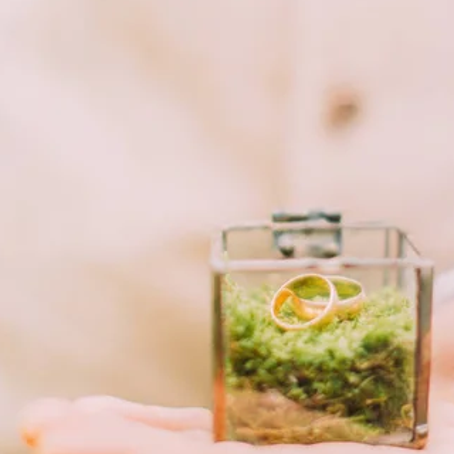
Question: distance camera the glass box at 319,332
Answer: 0.263 m.

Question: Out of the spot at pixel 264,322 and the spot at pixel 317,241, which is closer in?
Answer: The spot at pixel 264,322.

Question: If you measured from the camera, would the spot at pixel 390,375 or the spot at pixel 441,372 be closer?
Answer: The spot at pixel 390,375.

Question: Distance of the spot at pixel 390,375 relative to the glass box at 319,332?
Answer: 0.020 m.

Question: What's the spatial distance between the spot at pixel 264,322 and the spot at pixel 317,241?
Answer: 0.051 m.

